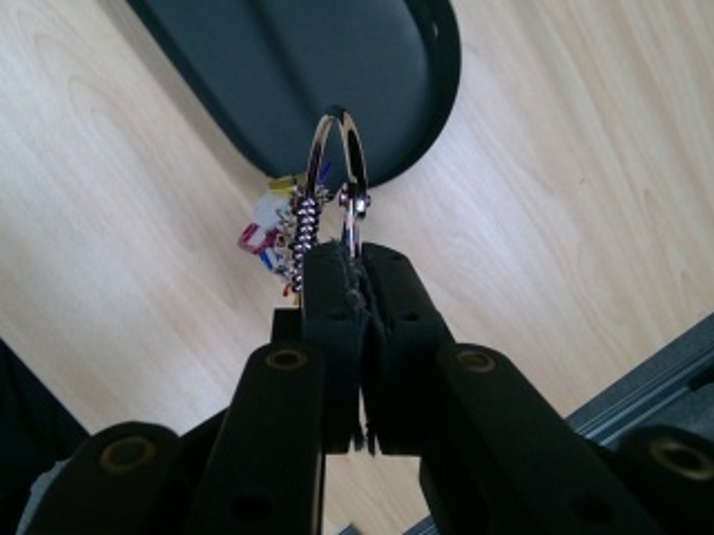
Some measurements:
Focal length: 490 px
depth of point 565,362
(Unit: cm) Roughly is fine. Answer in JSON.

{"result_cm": 39}

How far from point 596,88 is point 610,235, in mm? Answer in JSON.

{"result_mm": 107}

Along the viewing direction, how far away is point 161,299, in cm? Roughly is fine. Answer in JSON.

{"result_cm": 32}

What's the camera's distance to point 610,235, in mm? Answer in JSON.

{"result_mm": 382}

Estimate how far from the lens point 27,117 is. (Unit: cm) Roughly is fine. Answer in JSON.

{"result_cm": 28}

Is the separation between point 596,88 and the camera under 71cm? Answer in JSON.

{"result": true}

